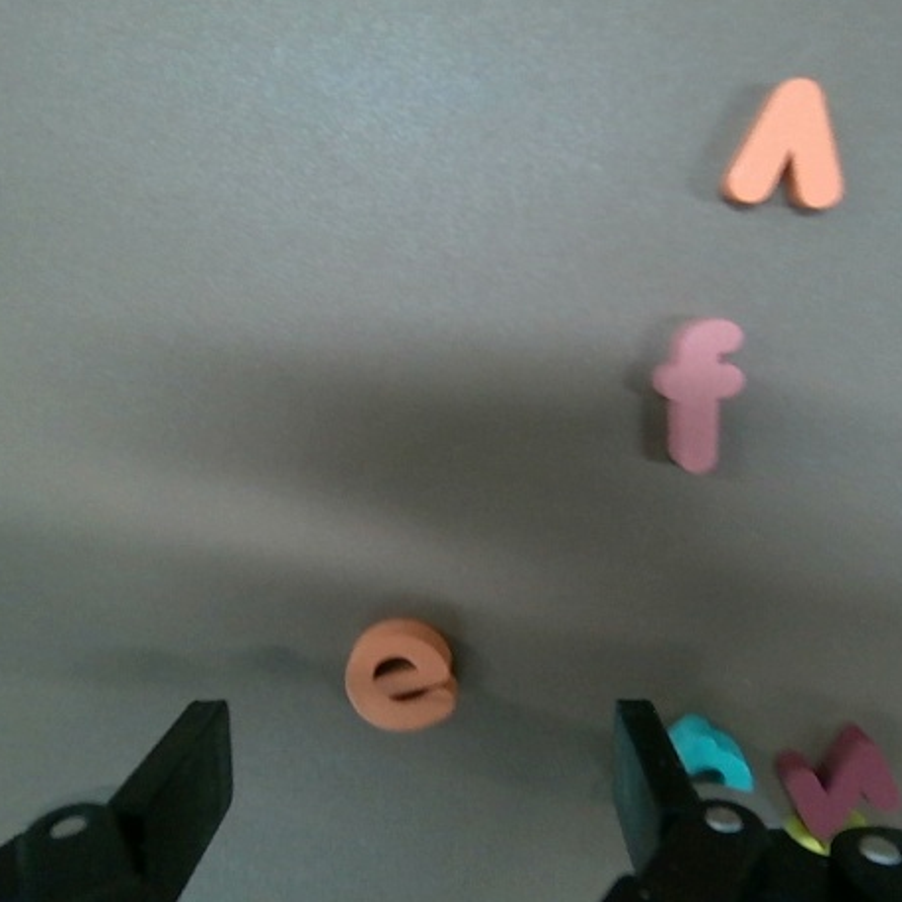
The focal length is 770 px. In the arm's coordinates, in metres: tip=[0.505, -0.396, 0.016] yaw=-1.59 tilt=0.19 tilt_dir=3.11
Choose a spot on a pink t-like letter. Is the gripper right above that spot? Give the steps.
Pink t-like letter: pixel (693, 379)
Where the gripper would land: (426, 683)
Offset right in the image ≈ 0.059 m
Offset up in the image ≈ 0.071 m
Image right, in the arm's axes = (cos(yaw), sin(yaw)) = (cos(-1.59), sin(-1.59)) = (-0.019, -1.000)
Image up, in the arm's axes = (-sin(yaw), cos(yaw)) = (1.000, -0.019)
Move = offset right × image right + offset up × image up = 0.059 × (-0.019, -1.000) + 0.071 × (1.000, -0.019) = (0.070, -0.060) m
Goal = tip + move = (0.505, -0.396) + (0.070, -0.060) = (0.575, -0.456) m
Distance to move = √(0.070² + (-0.060)²) = 0.092 m
Lined up (within 0.02 m)? 0.092 ≥ 0.02, so no
